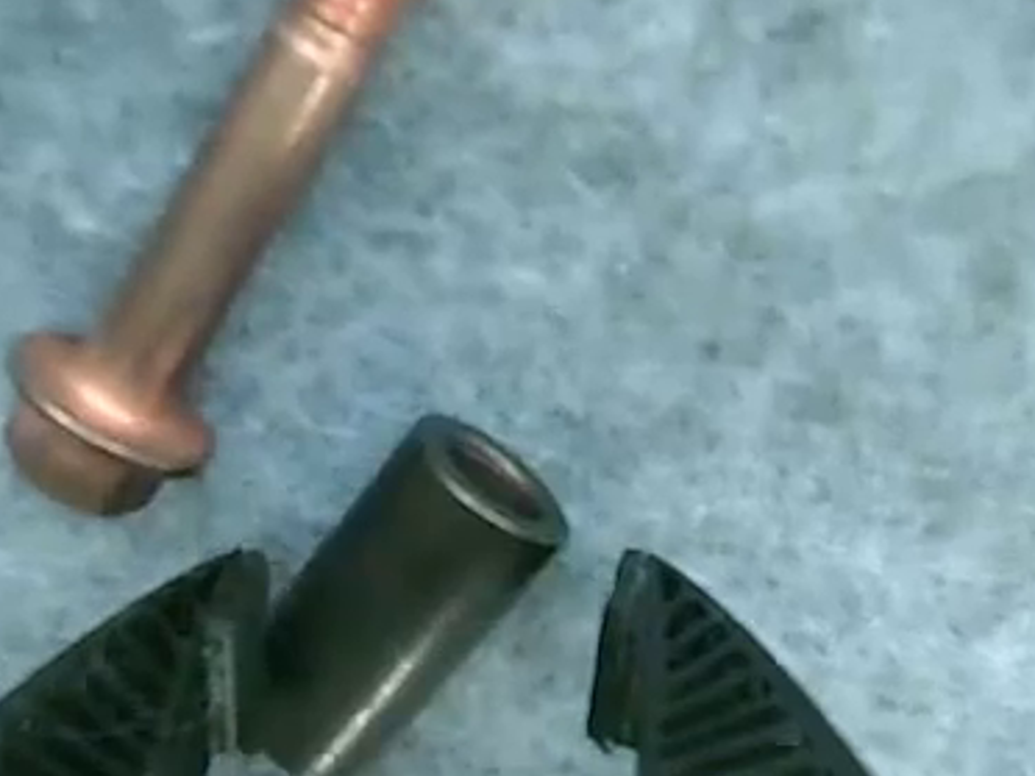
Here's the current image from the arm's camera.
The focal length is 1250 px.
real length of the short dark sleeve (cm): 4
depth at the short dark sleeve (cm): 11
